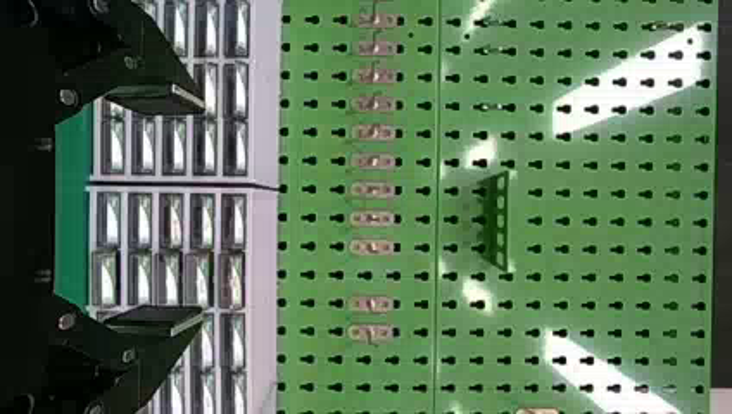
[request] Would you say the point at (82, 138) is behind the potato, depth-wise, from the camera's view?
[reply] The camera can't see the potato from here.
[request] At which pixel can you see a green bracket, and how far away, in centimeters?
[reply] (498, 221), 61.5 cm
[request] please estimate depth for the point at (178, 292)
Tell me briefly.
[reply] Its depth is about 48.8 cm.
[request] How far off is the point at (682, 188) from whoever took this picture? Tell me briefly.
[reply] Its depth is about 65.5 cm.
